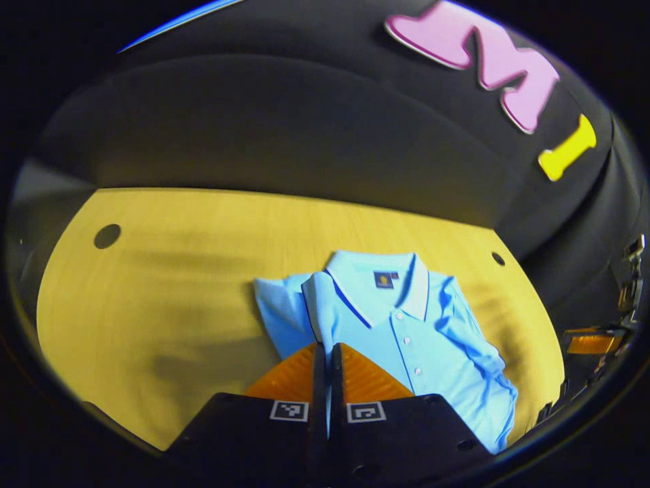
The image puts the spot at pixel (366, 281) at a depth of 28.3 centimeters.
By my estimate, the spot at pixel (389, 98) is 18.3 centimeters from the camera.
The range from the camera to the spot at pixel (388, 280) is 29.4 centimeters.
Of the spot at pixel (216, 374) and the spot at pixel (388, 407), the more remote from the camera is the spot at pixel (216, 374).
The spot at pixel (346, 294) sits 25.7 centimeters from the camera.
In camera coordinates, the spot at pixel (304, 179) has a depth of 32.4 centimeters.
